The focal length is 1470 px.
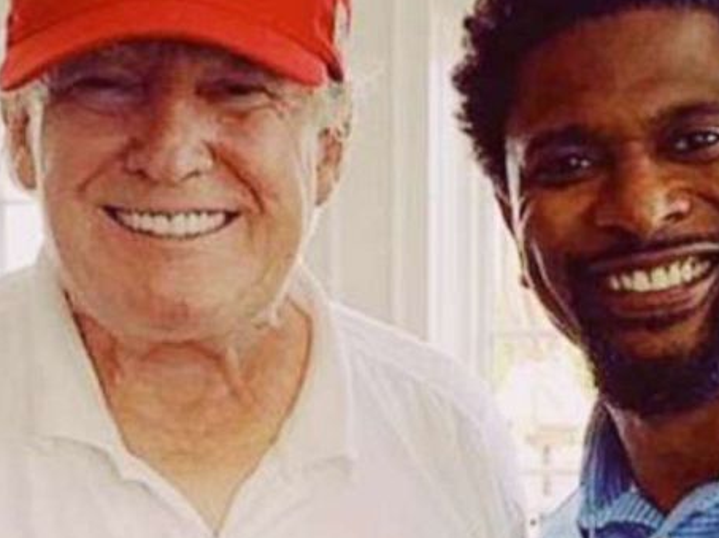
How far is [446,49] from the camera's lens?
3.23 m

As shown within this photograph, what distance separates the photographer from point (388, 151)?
10.2 feet

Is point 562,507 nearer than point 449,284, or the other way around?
point 562,507

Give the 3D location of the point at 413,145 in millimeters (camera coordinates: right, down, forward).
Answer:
(116, -265, 3129)

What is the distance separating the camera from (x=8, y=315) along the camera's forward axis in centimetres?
137

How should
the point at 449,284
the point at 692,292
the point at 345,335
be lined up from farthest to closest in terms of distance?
the point at 449,284 > the point at 345,335 > the point at 692,292

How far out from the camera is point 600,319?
128 cm

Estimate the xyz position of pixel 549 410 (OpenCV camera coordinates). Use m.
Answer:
(0.44, 0.32, 3.36)

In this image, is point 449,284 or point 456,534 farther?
point 449,284

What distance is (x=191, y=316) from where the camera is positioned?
49.6 inches

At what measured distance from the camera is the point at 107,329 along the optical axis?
4.33ft

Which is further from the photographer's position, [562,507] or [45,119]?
[562,507]

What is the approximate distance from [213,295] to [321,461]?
7.3 inches

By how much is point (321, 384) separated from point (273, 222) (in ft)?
0.60

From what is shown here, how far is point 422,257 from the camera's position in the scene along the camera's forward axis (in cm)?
314

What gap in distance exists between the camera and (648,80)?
1238 millimetres

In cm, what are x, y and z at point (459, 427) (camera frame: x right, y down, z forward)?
(10, 16, 145)

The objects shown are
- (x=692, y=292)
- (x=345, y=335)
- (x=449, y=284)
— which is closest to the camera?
(x=692, y=292)

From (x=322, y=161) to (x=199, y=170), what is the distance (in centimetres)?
17

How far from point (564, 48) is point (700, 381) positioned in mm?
314

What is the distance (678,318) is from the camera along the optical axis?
125 centimetres

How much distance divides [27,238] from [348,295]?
104 cm

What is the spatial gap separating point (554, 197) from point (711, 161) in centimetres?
14
